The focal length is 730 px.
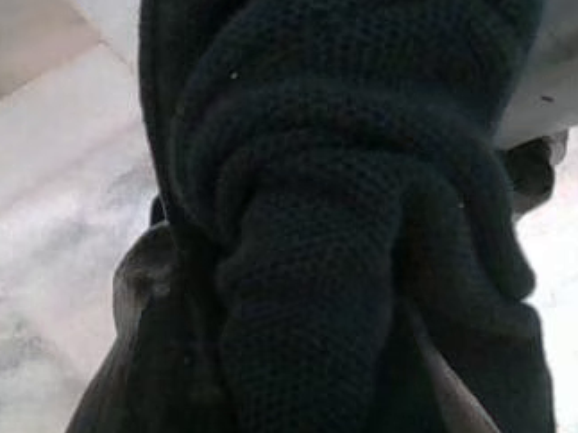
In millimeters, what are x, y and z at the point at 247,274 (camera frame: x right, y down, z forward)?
(-4, 5, 63)

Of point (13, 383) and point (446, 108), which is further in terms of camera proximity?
point (13, 383)

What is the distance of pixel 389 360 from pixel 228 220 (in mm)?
19

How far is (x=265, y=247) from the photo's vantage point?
6.3cm

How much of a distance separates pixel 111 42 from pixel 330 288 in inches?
34.87

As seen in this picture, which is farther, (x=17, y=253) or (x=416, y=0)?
(x=17, y=253)

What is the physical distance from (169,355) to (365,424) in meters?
0.02

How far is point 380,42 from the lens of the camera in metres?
0.07

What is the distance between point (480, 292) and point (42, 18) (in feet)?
2.99

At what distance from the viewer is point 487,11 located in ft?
0.23

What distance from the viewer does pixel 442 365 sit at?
68mm

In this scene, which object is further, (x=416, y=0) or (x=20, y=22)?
(x=20, y=22)

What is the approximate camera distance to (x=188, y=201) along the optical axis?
72mm

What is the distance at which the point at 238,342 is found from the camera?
0.06 meters

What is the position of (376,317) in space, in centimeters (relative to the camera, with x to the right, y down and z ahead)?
(0.7, 0.9, 6.3)

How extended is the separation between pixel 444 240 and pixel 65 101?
0.85m

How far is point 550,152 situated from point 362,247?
1.434 ft

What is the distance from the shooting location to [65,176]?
2.756 ft

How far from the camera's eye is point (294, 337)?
60 millimetres

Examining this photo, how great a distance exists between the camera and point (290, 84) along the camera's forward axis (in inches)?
2.58

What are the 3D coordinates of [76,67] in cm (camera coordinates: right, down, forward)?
(-26.3, -18.5, 87.5)
